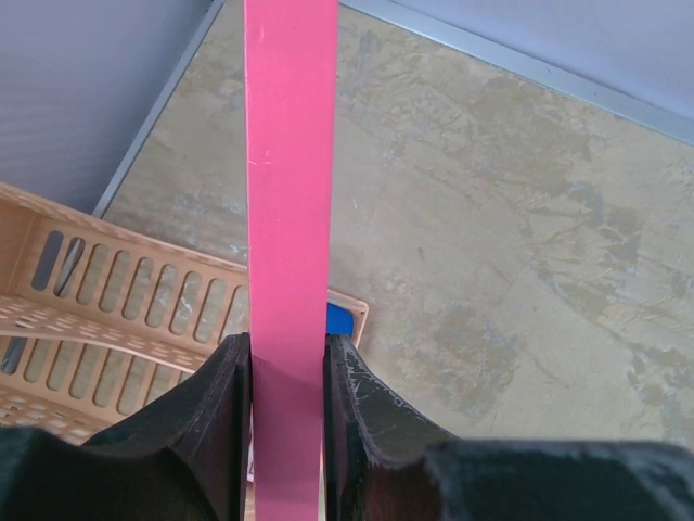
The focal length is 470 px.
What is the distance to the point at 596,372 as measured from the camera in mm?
394

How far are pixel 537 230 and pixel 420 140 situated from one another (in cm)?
12.9

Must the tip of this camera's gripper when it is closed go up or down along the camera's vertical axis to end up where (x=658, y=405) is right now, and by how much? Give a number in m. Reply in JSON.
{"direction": "down", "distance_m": 0.091}

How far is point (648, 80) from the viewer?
16.53 inches

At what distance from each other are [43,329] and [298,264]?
0.885 feet

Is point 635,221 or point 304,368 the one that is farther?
point 635,221

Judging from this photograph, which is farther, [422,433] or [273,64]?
[273,64]

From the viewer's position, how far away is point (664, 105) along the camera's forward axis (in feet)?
1.405

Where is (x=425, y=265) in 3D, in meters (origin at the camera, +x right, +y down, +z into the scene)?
(0.067, 0.004, 0.411)

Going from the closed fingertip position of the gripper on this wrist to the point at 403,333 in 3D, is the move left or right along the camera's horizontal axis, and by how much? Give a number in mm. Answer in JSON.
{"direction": "right", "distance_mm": 65}

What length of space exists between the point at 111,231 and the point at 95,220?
0.264 feet

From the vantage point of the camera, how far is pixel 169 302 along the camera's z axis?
40.8cm

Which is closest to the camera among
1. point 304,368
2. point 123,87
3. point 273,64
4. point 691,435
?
point 273,64

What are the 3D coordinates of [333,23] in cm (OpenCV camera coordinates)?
(-0.3, -4.8, 9.4)

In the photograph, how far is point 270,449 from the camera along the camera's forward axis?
12.5cm

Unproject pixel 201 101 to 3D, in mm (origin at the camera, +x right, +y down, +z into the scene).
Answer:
(-141, -153, 442)

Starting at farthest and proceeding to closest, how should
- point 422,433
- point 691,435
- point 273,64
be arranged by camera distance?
point 691,435
point 273,64
point 422,433

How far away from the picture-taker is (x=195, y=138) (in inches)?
17.17

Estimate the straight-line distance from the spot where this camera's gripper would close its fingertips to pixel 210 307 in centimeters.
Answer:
28.3

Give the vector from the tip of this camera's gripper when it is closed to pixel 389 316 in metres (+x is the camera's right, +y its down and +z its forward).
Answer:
(0.053, 0.022, 0.258)

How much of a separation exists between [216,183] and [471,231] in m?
0.235

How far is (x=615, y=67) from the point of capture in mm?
422

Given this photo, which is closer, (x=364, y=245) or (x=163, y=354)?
(x=163, y=354)

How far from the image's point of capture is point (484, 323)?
1.320 feet

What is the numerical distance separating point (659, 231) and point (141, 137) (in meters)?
0.477

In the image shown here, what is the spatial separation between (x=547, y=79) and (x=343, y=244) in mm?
239

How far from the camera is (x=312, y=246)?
4.28 inches
